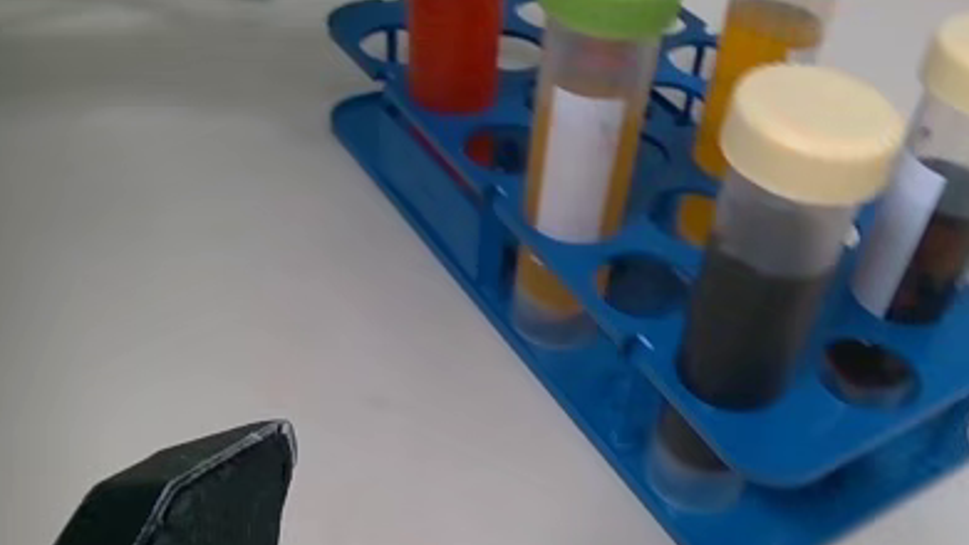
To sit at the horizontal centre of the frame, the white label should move left.
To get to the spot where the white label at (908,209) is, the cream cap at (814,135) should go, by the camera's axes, 1.6 inches to the right, 0.1 inches down and 2.4 inches forward.
